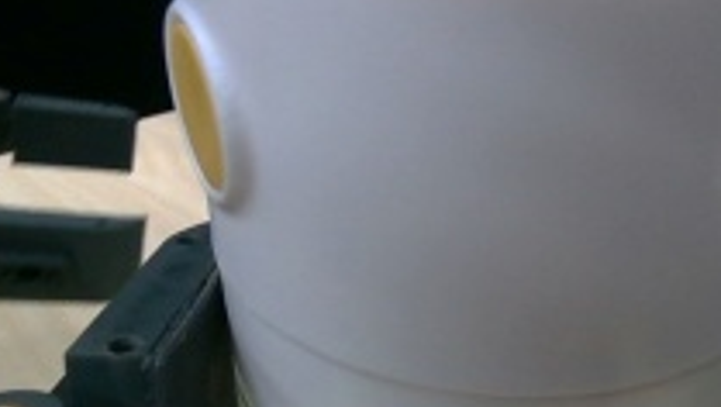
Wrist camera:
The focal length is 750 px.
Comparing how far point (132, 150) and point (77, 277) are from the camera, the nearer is point (77, 277).
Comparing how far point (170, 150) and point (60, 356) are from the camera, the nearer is point (60, 356).
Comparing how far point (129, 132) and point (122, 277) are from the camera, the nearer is point (122, 277).
